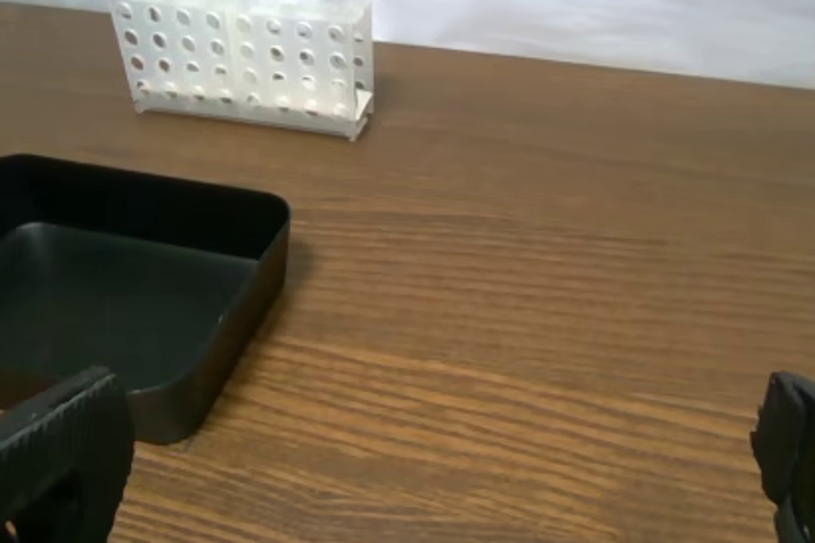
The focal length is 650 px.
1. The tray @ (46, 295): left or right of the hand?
left
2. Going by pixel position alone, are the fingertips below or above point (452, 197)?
below
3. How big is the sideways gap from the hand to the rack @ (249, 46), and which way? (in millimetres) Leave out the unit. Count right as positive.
-155
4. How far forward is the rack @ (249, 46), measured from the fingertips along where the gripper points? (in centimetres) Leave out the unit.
34.9
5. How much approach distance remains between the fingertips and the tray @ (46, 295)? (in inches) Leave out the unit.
6.7
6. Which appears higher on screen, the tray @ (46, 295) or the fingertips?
the tray @ (46, 295)
